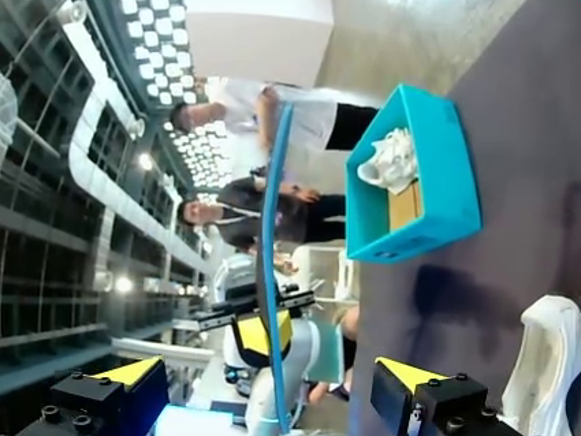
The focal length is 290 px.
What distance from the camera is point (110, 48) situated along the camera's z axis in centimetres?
451.6

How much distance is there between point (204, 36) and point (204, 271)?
19.073ft

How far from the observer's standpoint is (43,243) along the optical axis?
3717 millimetres

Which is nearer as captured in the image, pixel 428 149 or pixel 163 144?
pixel 428 149

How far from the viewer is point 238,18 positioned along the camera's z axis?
4.532 meters

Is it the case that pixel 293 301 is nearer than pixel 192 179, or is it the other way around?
pixel 293 301

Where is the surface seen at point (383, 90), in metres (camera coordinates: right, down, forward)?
(0.969, -1.343, 2.690)

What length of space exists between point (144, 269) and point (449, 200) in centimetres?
736.7

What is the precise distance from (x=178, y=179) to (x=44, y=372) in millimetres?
5997

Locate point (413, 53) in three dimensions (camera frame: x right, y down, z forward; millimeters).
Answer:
(1077, -1462, 2059)

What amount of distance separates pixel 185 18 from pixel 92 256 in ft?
17.393

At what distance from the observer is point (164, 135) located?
272.20 inches

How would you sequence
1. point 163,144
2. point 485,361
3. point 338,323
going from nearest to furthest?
point 485,361, point 338,323, point 163,144

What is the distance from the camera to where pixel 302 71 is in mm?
5698

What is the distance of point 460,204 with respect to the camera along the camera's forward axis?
0.441m

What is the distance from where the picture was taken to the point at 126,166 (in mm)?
5912

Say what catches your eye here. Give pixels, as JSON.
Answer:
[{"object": "insole", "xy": [269, 226]}, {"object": "shoe", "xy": [546, 354]}]

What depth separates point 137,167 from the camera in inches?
242.48
